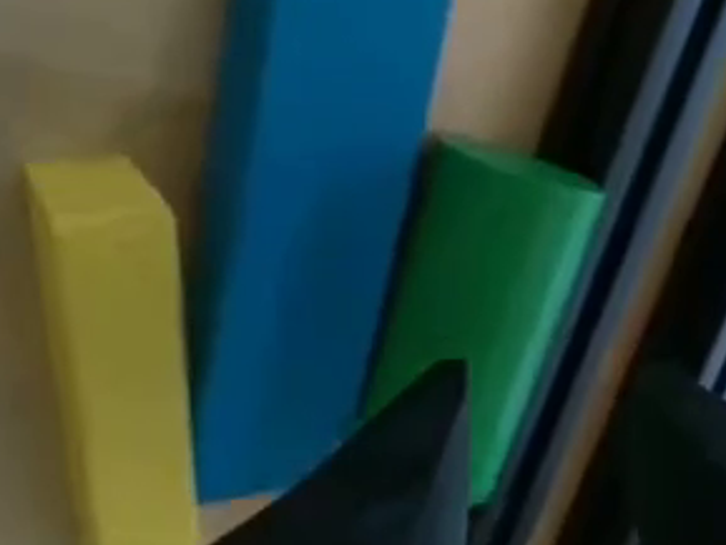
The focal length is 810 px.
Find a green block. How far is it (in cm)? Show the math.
Location: (508, 209)
Opposite edges: (395, 293), (547, 346)
Span in the image = √((547 − 395)² + (346 − 293)²) = 161 px
True span ≈ 2.9 cm
Distance from the camera = focal length × true span ÷ span in the image = 810 × 2.9 ÷ 161 = 14.6 cm
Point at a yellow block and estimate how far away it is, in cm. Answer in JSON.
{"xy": [101, 217], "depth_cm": 10.0}
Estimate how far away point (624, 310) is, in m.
0.174
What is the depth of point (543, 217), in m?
0.134
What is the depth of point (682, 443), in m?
0.086
